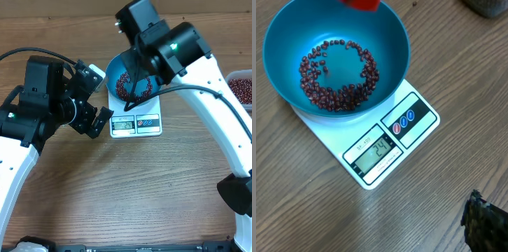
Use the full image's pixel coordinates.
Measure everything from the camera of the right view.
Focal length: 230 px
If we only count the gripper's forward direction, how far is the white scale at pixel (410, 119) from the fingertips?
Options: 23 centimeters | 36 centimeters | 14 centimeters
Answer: 23 centimeters
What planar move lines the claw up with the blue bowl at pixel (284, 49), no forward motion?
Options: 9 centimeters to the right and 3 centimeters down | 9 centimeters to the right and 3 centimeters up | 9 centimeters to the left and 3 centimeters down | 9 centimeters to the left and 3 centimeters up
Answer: 9 centimeters to the left and 3 centimeters up
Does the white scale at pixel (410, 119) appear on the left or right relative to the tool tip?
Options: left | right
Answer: right
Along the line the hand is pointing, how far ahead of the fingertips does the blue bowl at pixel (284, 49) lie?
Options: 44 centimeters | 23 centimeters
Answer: 23 centimeters
